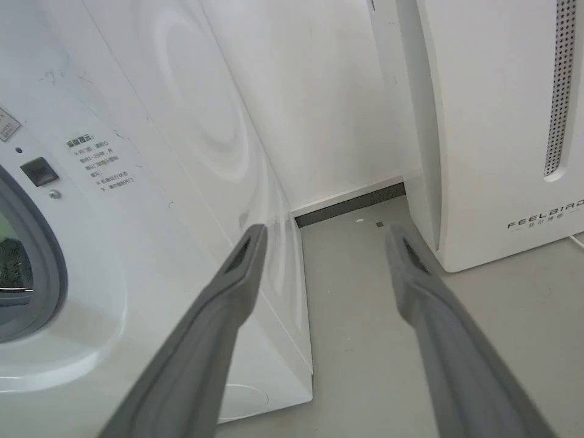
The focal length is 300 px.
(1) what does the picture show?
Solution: A gripper's view of a grey floor between a white front-loading washer and another white appliance.
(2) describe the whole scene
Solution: A white front-loading machine with a round dark-rimmed door is on the left, and a white appliance with a perforated strip is on the right. Between them is a gap of grey floor with a white panel behind it. Two grey gripper fingers reach in from the bottom.
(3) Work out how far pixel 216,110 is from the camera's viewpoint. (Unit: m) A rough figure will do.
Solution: 0.48 metres, roughly.
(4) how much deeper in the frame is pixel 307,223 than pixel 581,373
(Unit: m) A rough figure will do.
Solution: by 0.54 metres
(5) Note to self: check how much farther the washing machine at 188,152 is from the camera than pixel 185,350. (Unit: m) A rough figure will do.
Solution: The gap is 0.26 metres.
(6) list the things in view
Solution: front-loading washing machine, white appliance, white panel, grey floor, gripper fingers
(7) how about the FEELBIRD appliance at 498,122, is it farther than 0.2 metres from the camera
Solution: Yes.
